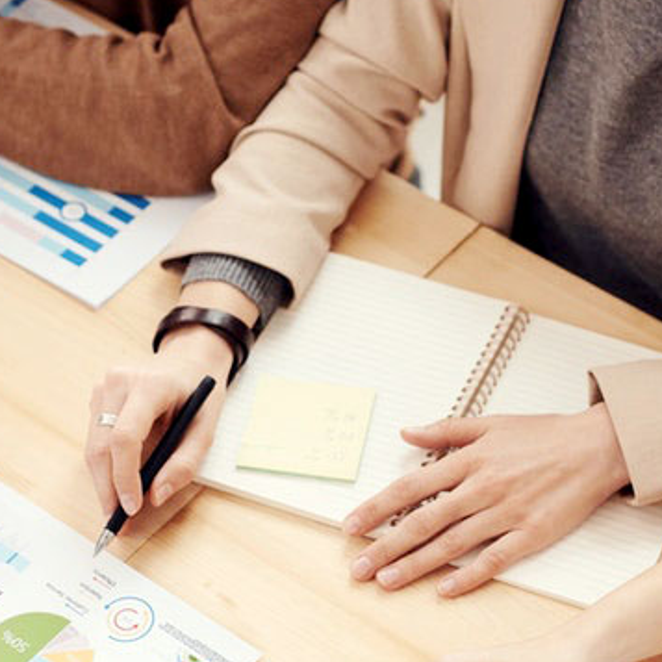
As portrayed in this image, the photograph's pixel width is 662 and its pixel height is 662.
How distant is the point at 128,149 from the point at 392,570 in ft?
1.65

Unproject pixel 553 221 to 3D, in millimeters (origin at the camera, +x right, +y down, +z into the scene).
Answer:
(230, -113, 1736)

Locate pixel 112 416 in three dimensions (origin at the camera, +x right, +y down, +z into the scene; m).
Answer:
(-0.18, 0.07, 1.39)

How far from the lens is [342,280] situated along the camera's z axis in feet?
5.07

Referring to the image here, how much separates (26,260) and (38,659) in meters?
0.41

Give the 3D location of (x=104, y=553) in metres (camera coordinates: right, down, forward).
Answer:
(-0.18, 0.17, 1.35)

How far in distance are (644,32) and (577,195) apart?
225 mm

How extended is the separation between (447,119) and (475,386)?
36 cm

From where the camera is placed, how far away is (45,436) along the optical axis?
4.70ft

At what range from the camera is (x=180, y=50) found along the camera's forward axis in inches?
63.6

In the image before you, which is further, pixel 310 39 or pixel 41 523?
pixel 310 39

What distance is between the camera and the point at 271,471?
1399 millimetres

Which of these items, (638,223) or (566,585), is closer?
(566,585)

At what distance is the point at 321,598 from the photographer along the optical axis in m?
1.34

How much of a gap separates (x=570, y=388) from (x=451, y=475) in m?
0.16

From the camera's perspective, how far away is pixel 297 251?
1500mm

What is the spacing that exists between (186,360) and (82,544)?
0.17 metres

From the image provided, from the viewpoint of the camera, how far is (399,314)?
1.52 meters

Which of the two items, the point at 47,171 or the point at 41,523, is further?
the point at 47,171

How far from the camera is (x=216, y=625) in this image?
1314mm

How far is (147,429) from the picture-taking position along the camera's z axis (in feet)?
4.49
